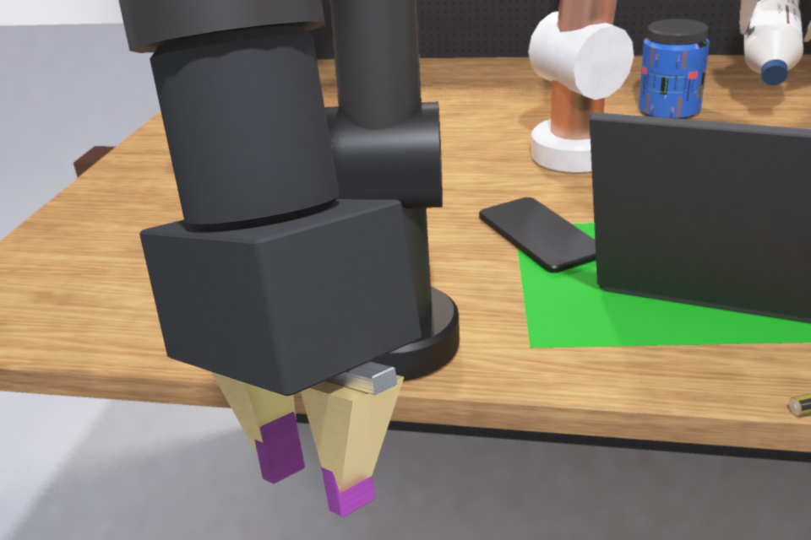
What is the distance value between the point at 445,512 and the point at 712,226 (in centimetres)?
116.4

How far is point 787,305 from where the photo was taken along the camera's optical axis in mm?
680

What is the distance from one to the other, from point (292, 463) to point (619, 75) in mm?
751

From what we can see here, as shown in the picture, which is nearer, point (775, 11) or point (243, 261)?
point (243, 261)

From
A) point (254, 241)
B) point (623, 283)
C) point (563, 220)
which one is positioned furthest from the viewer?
point (563, 220)

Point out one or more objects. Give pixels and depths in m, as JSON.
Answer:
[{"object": "bottle", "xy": [774, 40], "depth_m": 1.009}, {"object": "phone", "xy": [541, 234], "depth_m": 0.833}]

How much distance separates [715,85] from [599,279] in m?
0.61

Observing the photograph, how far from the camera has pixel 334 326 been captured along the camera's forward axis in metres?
0.24

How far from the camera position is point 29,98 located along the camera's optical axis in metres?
4.22

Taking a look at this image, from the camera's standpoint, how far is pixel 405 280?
0.848 feet

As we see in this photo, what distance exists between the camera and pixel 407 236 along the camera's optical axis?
615 millimetres

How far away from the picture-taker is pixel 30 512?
1.74 metres

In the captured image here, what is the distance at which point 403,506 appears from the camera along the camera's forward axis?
1.68 meters

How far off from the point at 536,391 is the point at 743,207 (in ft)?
0.68

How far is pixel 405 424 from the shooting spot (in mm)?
1866

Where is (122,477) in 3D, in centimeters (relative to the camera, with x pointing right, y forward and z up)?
(-62.6, 180.6, -46.0)

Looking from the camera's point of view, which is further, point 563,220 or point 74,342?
point 563,220

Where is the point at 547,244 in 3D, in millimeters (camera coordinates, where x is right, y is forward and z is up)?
(141, 815, 26)
